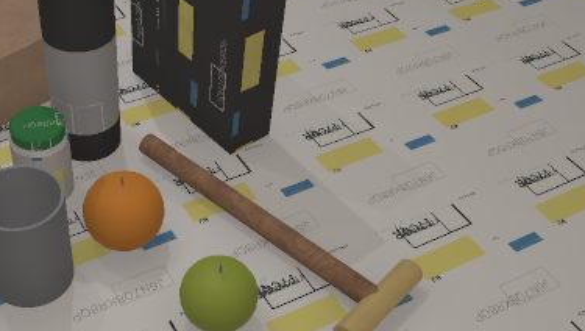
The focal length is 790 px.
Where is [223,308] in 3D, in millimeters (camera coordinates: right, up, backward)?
(-60, -125, -691)

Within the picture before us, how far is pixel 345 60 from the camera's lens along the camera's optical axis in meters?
1.067

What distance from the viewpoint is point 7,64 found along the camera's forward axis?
0.860 m

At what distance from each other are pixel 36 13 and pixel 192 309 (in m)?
0.435

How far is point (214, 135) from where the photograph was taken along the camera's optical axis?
91.7 cm

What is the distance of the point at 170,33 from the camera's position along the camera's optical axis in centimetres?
89.3

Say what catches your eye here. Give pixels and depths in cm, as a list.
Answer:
- jar [42,142]: 75.5 cm
- hammer [297,247]: 79.2 cm

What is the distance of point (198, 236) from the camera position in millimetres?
817

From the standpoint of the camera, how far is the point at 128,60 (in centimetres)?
101.9

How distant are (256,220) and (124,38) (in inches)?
15.00

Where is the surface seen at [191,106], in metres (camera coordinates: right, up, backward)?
(-0.119, 0.069, -0.929)

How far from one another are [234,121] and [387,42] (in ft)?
1.048

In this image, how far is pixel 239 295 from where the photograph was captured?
27.45 inches

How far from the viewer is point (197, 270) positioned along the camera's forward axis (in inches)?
27.82
